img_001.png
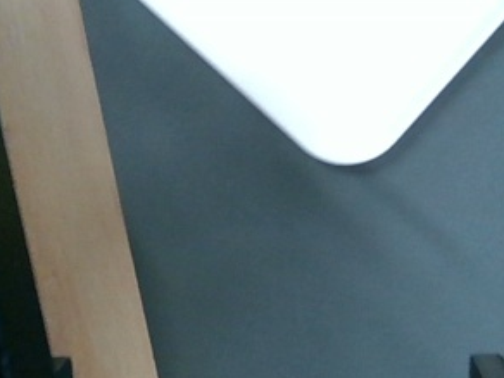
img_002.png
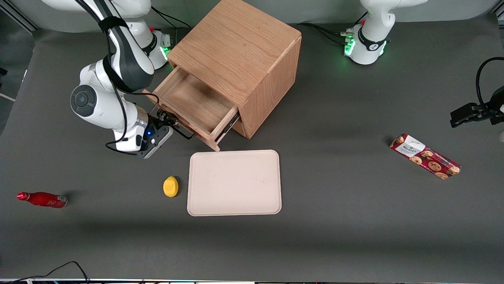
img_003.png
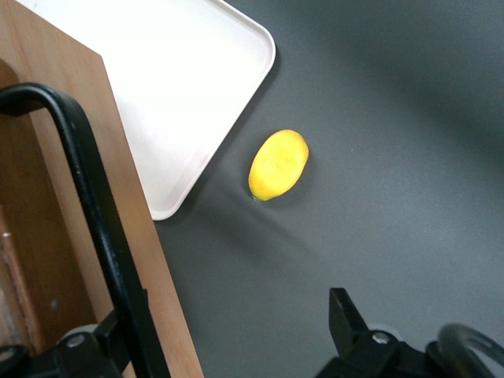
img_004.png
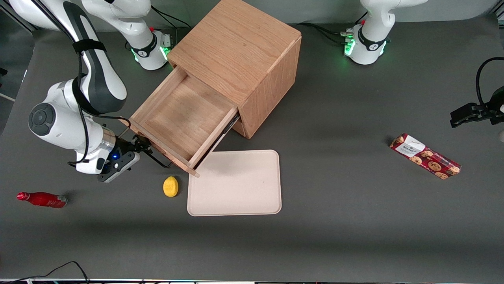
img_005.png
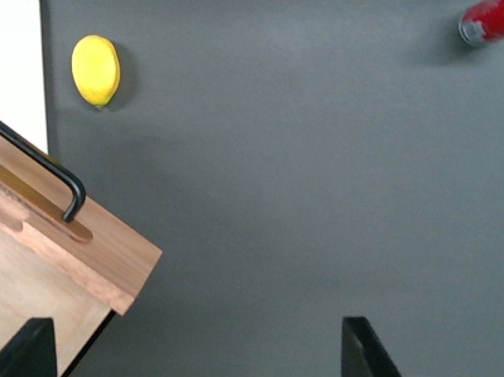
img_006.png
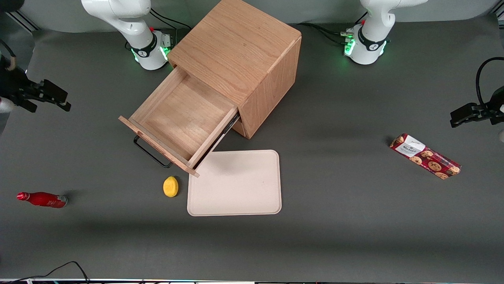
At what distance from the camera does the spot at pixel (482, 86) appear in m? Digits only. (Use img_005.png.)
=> 0.635
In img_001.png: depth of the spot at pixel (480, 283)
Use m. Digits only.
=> 0.359
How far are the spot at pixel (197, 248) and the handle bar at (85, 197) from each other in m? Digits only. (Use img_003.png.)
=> 0.290
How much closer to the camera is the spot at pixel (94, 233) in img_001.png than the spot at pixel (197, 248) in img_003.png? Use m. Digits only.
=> 0.177
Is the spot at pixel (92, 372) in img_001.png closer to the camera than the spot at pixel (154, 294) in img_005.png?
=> yes
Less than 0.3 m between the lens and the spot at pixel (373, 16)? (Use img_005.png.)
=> no
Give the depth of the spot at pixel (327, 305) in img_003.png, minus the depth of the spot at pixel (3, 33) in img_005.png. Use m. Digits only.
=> -0.211
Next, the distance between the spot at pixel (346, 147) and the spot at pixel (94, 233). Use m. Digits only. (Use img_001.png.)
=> 0.183
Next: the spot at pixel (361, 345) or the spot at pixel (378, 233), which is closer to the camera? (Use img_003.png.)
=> spot at pixel (361, 345)
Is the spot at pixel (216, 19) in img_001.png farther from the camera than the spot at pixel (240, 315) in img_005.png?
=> no
